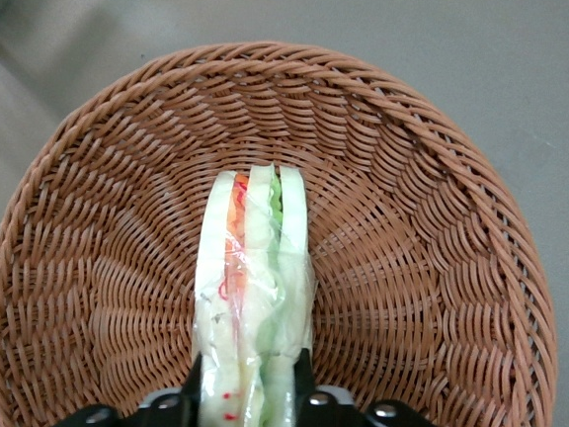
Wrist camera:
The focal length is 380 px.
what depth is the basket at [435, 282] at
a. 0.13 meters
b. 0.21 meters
b. 0.21 meters
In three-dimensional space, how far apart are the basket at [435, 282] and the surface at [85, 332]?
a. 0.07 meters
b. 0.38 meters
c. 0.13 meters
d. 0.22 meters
d. 0.22 meters
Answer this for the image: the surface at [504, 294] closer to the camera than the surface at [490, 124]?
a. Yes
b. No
a. Yes
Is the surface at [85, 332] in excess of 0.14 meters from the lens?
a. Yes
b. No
a. Yes
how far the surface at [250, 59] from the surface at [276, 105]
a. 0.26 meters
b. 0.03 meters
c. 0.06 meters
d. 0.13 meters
b. 0.03 meters
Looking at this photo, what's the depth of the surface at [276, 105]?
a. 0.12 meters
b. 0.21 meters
b. 0.21 meters
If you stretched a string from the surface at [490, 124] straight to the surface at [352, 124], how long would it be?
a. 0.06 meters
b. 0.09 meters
b. 0.09 meters
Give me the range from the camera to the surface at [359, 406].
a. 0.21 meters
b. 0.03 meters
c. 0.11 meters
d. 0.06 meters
a. 0.21 meters
